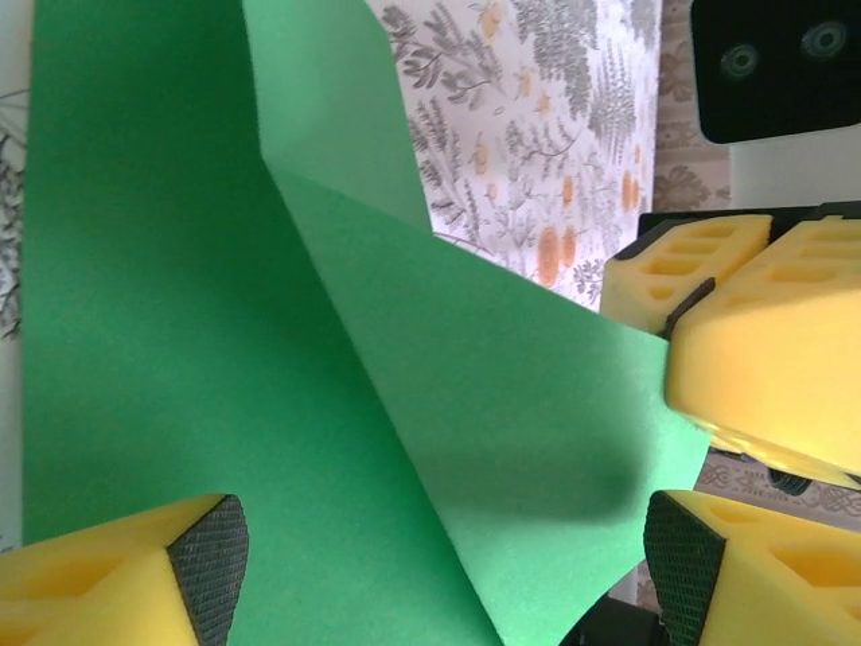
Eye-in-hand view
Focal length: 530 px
The sideways and vertical offset from the gripper's axis to the green sheet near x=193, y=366 is 5.8 centimetres to the left and 1.0 centimetres up.
The fingertips would draw even with the green sheet after a forward move of 3.4 centimetres.
